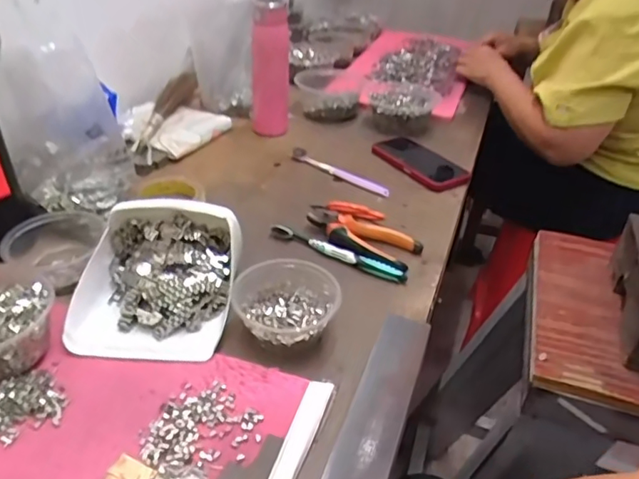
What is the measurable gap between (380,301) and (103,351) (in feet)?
0.99

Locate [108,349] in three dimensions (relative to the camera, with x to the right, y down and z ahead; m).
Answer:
(-0.202, 0.105, 0.513)

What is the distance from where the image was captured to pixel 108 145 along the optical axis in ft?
2.24

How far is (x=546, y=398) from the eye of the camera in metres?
0.58

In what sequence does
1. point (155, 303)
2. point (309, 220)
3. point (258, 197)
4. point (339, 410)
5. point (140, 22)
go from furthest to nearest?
point (140, 22), point (258, 197), point (309, 220), point (155, 303), point (339, 410)

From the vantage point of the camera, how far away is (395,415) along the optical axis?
0.47 metres

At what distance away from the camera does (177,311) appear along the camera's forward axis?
54.0 centimetres

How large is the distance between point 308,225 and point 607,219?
0.94 meters

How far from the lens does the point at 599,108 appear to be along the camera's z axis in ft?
3.09

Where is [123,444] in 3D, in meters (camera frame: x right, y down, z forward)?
(-0.157, 0.165, 0.432)

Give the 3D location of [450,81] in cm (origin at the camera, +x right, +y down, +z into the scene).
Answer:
(29.2, -35.2, 119.9)

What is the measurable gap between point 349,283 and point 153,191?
31.6 cm

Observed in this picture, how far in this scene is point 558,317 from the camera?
646 mm

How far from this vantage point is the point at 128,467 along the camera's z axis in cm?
41.6

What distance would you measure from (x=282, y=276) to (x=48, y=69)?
34.5 cm

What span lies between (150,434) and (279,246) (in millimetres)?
308

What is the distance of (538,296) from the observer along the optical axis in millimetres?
680

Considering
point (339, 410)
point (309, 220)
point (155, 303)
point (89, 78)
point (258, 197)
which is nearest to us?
point (339, 410)

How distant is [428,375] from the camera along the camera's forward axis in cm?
143.4

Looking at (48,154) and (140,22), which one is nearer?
(48,154)

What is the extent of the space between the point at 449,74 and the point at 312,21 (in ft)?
1.43

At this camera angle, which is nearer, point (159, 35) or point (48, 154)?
point (48, 154)

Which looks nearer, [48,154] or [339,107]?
[48,154]
